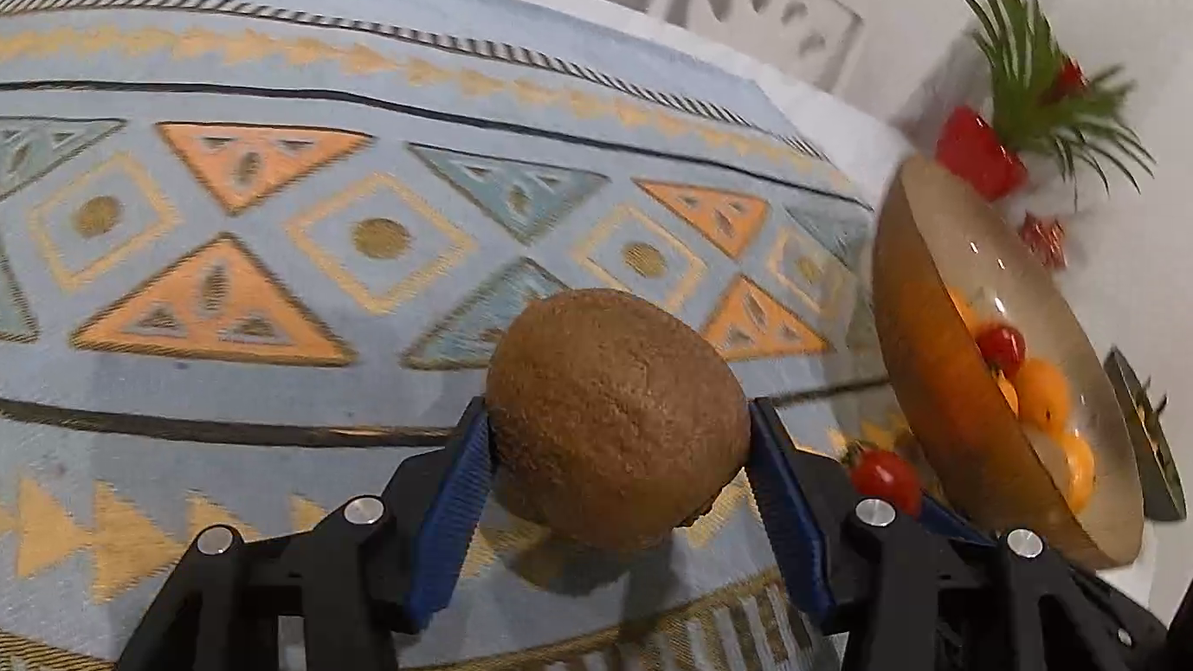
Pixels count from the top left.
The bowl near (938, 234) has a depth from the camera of 0.315 m.
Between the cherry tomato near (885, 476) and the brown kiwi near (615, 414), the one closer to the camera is the brown kiwi.
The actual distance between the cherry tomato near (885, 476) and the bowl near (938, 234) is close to 0.239 m.
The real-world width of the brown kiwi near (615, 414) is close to 0.057 m.
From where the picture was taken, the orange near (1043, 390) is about 0.239 m away.
